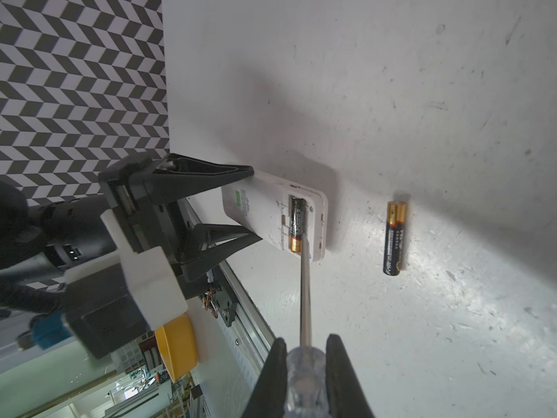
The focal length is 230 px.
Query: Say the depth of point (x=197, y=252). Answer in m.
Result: The depth is 0.211 meters.
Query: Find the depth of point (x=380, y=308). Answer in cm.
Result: Close to 15.6 centimeters.
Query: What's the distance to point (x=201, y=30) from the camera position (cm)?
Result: The depth is 32.5 centimeters.
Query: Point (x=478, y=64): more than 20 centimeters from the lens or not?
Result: No.
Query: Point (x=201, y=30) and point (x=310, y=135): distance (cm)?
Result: Somewhere around 25.0 centimeters.
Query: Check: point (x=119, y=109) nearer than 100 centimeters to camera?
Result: Yes.
